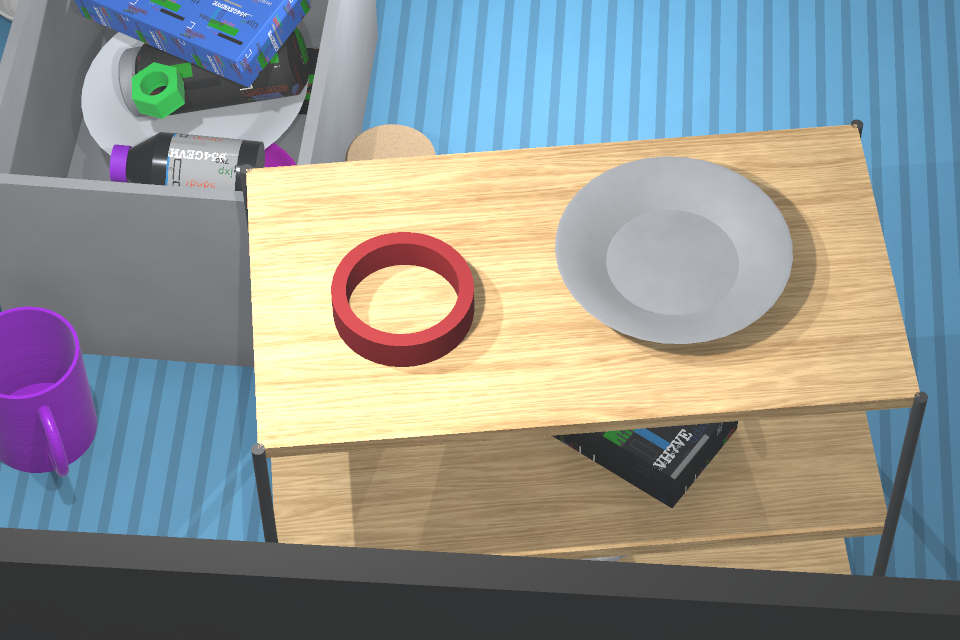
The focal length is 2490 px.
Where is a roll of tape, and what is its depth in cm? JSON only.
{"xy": [394, 255], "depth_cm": 169.6}
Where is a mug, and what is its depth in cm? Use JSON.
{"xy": [52, 412], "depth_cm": 194.7}
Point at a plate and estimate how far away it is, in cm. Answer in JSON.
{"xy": [673, 250], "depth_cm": 170.6}
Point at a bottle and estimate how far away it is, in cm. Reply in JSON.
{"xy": [186, 161], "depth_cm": 198.2}
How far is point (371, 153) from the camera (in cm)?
204.6
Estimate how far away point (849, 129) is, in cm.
177.4
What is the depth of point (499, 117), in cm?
222.5
